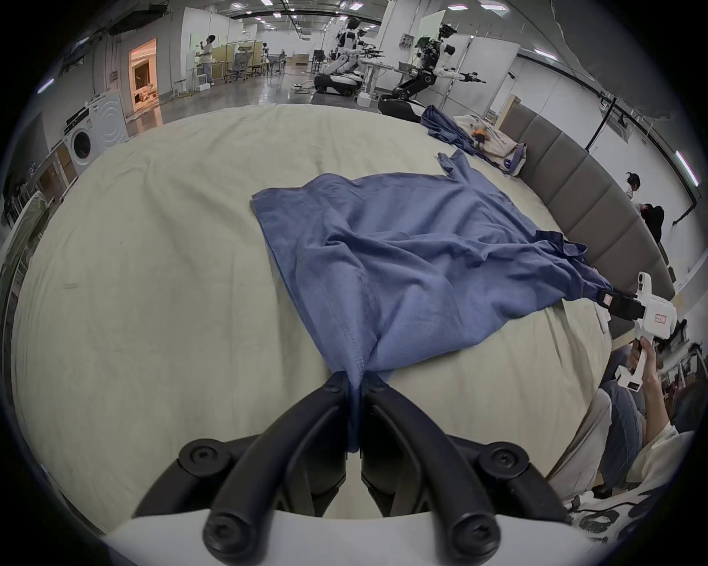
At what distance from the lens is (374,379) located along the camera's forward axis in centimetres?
9.3

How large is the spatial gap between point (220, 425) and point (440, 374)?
0.697ft

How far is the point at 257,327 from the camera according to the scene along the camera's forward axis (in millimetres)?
177

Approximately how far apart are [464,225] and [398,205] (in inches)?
5.08

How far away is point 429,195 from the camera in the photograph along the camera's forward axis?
32.1 centimetres

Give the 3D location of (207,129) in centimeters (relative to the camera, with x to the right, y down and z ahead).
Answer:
(-41.2, -43.3, 38.2)

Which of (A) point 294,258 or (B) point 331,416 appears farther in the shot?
(A) point 294,258

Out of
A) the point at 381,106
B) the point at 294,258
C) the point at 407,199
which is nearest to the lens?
the point at 294,258

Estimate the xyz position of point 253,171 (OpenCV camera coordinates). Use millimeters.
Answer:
(-172, -192, 296)

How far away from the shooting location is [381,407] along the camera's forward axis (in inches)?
2.82

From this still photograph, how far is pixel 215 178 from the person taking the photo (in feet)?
0.895

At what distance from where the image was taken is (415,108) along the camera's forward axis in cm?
172.5

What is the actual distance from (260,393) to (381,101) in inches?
110.65

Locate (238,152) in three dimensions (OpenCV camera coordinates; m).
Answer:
(-0.232, -0.264, 0.324)

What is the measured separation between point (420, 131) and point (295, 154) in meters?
0.580

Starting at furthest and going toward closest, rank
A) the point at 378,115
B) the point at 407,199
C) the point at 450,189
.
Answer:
the point at 378,115 → the point at 450,189 → the point at 407,199

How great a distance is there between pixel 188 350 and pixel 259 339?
74mm

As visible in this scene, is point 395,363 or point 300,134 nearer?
point 395,363

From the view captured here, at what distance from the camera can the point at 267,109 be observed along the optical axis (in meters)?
0.504

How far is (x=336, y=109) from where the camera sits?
59.9cm

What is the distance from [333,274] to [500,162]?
3.127 ft

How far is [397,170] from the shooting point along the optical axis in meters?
0.388

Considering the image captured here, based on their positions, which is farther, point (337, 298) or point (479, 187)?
point (479, 187)
